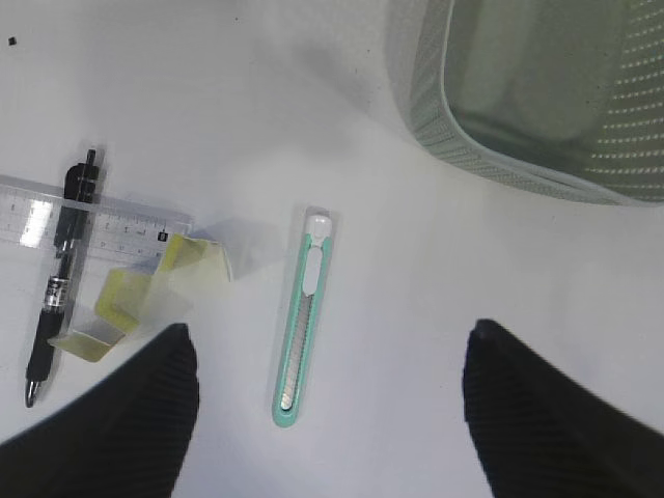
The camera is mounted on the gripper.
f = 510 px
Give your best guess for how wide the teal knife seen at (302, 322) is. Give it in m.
0.018 meters
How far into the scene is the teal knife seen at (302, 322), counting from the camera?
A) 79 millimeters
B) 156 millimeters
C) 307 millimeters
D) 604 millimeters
C) 307 millimeters
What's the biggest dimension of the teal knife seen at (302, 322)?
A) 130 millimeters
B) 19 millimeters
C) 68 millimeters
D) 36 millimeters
A) 130 millimeters
